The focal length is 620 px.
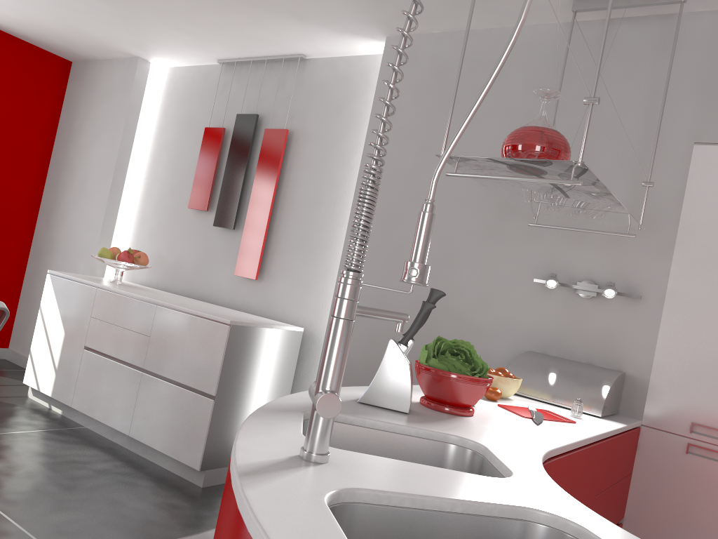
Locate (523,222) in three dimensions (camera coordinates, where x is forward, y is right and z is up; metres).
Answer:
(2.91, 0.77, 0.22)

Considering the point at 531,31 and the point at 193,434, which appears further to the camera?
the point at 193,434

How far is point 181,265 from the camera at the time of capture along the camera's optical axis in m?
4.52

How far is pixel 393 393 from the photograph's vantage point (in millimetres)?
1588

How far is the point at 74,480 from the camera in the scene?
298cm

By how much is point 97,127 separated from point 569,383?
4207 mm

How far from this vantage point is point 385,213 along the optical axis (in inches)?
132

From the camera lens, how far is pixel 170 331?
3.46 meters

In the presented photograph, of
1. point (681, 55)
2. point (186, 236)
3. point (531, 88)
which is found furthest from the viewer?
point (186, 236)

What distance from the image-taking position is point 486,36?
315 cm

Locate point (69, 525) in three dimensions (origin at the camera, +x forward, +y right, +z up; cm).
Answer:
(252, -117, -103)

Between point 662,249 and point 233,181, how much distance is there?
2758 millimetres

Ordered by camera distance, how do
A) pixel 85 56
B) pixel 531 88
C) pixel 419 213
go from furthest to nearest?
pixel 85 56, pixel 531 88, pixel 419 213

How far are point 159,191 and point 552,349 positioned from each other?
129 inches

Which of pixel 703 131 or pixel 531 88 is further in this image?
pixel 531 88

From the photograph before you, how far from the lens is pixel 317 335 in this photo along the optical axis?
3742 millimetres

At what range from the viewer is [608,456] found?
2079 mm

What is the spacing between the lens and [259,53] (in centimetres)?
421

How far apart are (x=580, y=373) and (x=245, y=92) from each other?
2992mm

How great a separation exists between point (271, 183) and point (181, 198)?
0.95 metres

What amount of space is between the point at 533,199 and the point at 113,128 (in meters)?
3.73

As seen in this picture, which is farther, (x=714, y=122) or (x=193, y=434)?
(x=193, y=434)

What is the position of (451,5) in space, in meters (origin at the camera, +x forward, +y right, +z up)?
(3.00, 0.45, 1.27)
